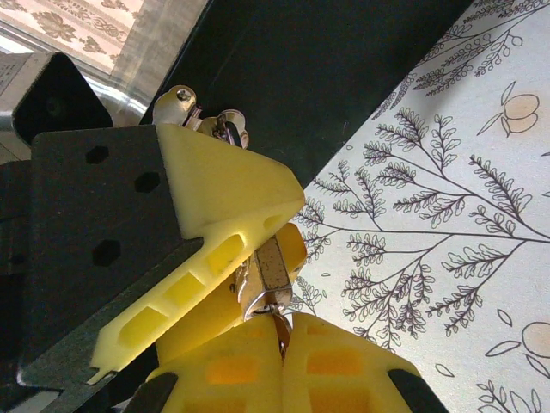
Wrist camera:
Distance from the surface at (470, 194) to the surface at (436, 24)? Report lengths in m. Format: JSON
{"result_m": 0.072}
Distance from the surface at (93, 192) to the surface at (240, 133)? Report lengths in m. Format: JSON
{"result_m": 0.070}
Distance from the surface at (341, 271) to the surface at (23, 171)? Report lengths in m. Format: JSON
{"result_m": 0.114}
